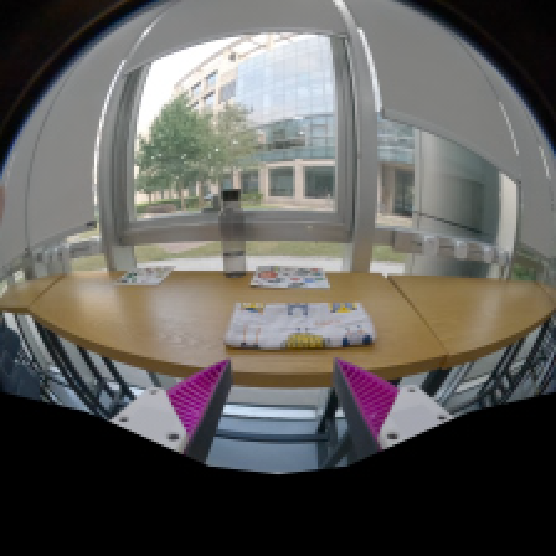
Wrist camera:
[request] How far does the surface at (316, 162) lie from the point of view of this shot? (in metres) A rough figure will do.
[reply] about 0.64 m
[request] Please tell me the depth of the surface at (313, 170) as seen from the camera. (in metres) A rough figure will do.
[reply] about 0.65 m
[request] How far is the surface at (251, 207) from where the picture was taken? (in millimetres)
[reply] about 715 mm
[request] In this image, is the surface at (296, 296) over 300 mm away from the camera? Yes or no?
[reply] yes
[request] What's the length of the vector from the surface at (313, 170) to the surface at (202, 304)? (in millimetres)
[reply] about 536 mm
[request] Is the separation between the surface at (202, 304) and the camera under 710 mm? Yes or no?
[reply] yes
